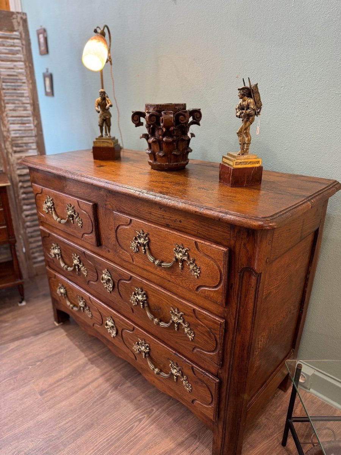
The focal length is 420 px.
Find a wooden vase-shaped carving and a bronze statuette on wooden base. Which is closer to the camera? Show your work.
Wooden vase-shaped carving: at (168, 134), depth ≈ 168.9 cm
Bronze statuette on wooden base: at (241, 159), depth ≈ 149.7 cm
Compare the depths: 149.7 < 168.9
Closer: bronze statuette on wooden base
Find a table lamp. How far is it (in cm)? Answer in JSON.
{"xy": [102, 102], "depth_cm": 202.4}
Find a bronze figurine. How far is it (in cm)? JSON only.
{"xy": [247, 113], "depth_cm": 151.3}
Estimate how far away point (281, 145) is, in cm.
180.5
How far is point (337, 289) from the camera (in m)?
1.83
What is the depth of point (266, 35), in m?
1.72
